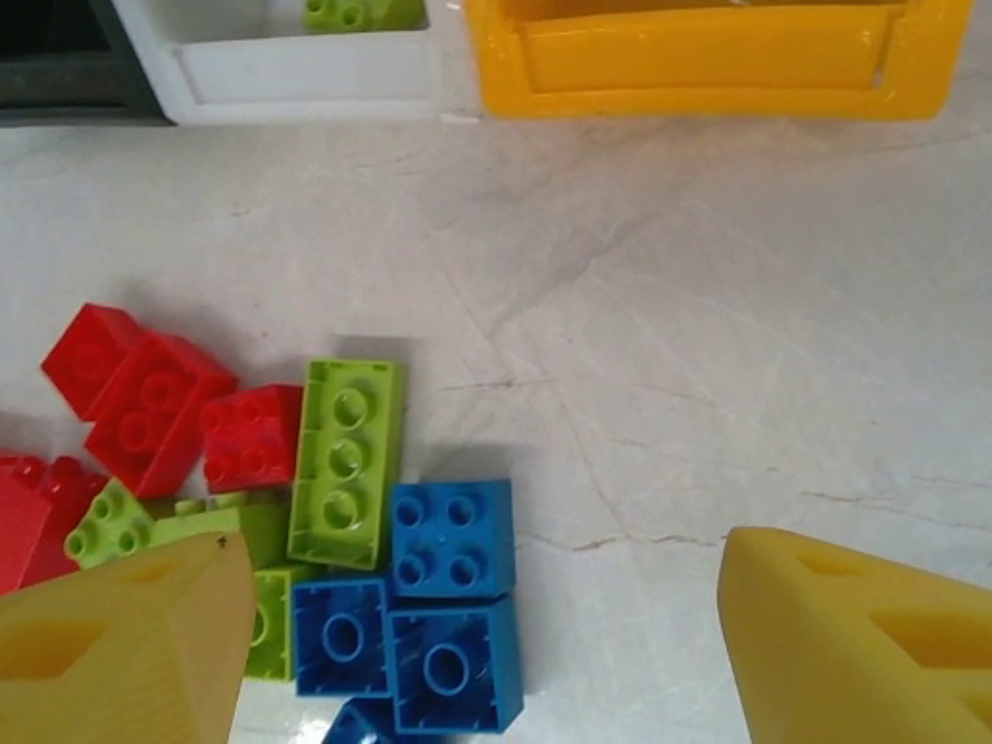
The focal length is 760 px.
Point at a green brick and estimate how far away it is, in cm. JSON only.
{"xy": [354, 398], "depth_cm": 24.4}
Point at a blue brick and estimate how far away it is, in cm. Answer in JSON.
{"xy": [452, 533], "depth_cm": 21.6}
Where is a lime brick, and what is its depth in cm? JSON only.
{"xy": [256, 514], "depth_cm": 23.6}
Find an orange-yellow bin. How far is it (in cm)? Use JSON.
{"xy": [658, 22], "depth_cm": 19.4}
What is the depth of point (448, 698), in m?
0.208
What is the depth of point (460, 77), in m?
0.217
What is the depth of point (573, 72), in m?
0.207
